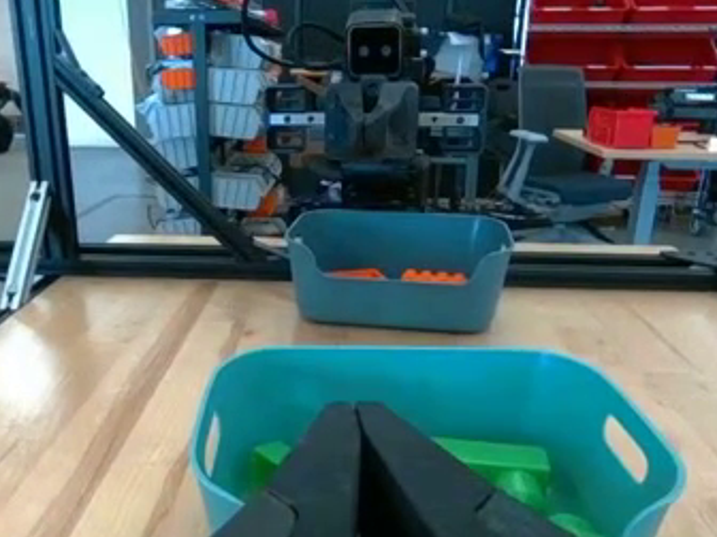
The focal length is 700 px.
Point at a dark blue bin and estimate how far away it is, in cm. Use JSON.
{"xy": [393, 241], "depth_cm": 70.3}
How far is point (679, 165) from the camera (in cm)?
237.8
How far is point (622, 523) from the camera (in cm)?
33.0
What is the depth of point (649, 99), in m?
4.429
